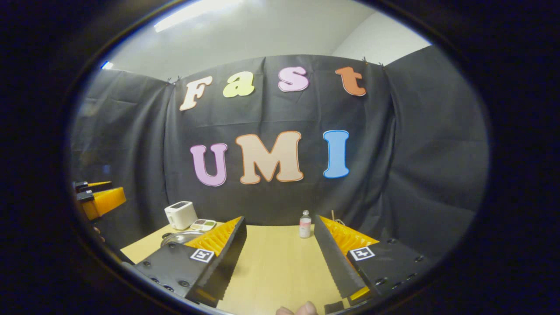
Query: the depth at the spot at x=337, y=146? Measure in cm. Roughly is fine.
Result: 78
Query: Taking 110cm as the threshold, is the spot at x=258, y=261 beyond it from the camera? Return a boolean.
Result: false
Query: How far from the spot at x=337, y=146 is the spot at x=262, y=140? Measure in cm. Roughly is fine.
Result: 45
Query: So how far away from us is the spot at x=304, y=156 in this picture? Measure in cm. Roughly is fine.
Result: 79
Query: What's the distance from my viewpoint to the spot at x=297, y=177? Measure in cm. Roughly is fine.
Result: 80
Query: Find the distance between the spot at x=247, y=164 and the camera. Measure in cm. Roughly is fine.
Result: 80
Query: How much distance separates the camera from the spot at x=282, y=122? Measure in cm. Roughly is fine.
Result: 79
